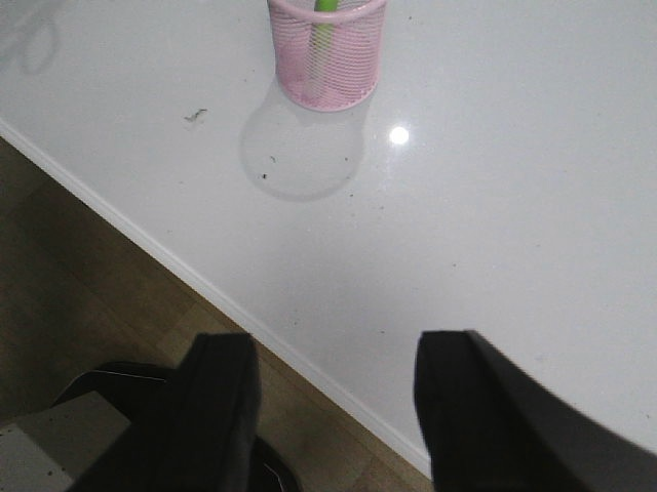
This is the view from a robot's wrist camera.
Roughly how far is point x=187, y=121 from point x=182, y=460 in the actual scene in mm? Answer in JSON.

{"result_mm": 344}

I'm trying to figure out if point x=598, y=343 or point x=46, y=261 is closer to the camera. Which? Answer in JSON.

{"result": "point x=598, y=343"}

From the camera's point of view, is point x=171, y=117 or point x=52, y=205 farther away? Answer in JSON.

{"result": "point x=52, y=205"}

